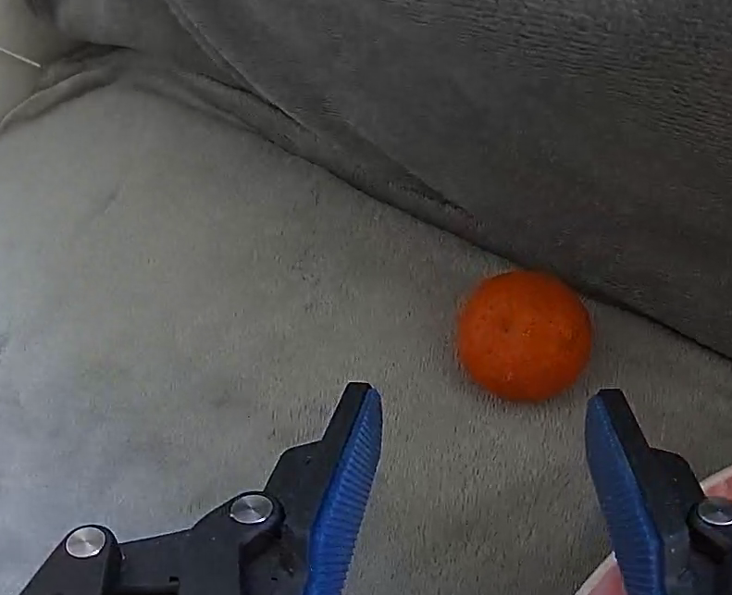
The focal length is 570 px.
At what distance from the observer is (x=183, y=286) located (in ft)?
0.757

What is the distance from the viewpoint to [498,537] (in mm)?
157

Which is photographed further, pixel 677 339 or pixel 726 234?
pixel 677 339

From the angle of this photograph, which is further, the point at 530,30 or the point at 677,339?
the point at 677,339

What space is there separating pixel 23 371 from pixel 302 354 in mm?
140

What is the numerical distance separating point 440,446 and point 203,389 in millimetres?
90

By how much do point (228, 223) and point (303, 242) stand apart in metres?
0.039

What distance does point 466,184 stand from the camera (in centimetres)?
18.4

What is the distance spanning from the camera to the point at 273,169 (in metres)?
0.253

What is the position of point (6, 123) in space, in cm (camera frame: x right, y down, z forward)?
(-26.4, -11.4, 33.5)

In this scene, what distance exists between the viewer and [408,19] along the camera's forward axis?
12.7 cm

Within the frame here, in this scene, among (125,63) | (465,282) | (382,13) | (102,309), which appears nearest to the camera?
(382,13)

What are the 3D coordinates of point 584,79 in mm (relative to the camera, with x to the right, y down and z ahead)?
(44, -46, 106)

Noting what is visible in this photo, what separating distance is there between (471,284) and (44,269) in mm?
209

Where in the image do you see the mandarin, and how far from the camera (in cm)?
[523,335], 15.7 cm

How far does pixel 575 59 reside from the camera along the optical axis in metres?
0.103

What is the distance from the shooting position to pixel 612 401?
0.109m

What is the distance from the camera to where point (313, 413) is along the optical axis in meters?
0.191
